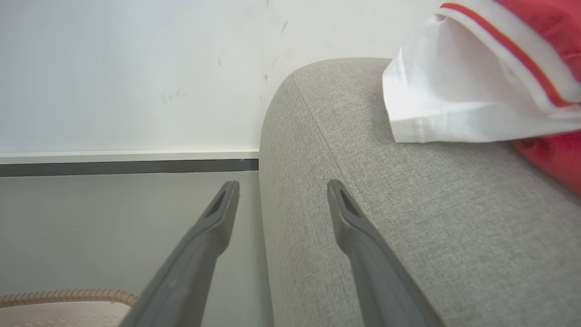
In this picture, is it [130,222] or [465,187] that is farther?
[130,222]

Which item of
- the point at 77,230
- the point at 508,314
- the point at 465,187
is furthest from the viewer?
the point at 77,230

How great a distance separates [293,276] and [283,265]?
2.3 centimetres

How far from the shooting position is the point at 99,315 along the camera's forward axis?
0.238m

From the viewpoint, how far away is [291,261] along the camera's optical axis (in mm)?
167

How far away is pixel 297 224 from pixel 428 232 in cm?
8.8

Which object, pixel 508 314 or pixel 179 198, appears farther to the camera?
pixel 179 198

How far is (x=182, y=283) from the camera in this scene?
64 mm

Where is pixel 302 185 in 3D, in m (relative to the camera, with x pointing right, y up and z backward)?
(0.009, -0.004, -0.177)

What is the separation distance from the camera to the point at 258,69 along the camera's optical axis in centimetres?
43.1

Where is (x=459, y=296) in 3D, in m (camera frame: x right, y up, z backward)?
(0.070, -0.049, -0.088)

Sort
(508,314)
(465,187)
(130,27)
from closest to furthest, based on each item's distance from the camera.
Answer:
1. (508,314)
2. (465,187)
3. (130,27)

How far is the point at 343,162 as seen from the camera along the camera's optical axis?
0.156m

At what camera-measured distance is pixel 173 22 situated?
14.22 inches

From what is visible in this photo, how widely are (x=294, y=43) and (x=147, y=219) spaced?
46.2cm

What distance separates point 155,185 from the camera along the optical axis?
0.521 meters

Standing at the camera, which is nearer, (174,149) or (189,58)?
(189,58)

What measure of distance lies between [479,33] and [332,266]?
6.20 inches

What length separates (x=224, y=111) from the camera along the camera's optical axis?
1.563 ft

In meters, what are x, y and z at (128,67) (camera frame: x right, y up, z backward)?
(-0.300, 0.207, -0.393)

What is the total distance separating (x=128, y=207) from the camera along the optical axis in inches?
18.52

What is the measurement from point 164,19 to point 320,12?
0.876ft

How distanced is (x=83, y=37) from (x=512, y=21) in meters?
0.553
